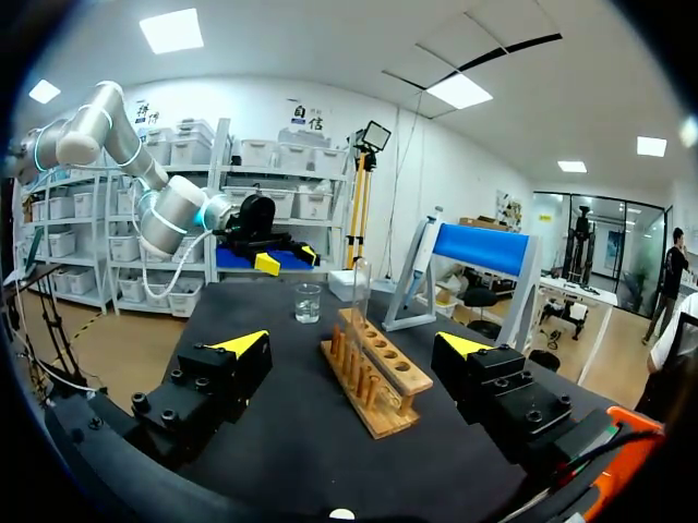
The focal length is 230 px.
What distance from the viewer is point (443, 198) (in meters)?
3.184

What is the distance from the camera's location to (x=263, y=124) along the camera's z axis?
81.11 inches

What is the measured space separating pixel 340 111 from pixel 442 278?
274.3 centimetres

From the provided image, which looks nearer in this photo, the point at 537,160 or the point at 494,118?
the point at 494,118

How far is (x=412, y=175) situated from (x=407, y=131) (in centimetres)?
63.8

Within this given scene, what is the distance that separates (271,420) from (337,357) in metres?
0.162

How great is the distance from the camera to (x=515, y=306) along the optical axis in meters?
0.279

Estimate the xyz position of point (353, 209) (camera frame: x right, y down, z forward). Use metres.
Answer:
(0.001, -0.379, 1.931)

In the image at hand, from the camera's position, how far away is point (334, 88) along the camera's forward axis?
226.4cm

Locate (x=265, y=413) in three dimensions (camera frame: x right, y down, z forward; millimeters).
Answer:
(-121, 218, 242)

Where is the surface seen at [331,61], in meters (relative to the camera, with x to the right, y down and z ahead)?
(-0.234, -1.984, 1.739)

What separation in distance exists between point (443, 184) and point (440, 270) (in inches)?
51.05

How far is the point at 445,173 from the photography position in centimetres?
313.0

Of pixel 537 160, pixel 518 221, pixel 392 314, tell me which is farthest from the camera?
pixel 518 221

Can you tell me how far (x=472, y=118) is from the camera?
2.532m

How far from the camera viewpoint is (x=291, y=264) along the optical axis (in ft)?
6.174

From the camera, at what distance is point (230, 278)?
6.590 feet

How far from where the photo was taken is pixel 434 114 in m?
2.707

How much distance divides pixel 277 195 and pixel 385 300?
1.353 meters

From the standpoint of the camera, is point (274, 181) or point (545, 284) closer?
point (545, 284)

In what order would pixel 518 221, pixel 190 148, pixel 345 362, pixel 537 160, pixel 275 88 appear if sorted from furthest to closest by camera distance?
pixel 518 221 > pixel 537 160 > pixel 275 88 > pixel 190 148 > pixel 345 362

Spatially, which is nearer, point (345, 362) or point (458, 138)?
point (345, 362)

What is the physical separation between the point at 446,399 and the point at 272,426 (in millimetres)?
263
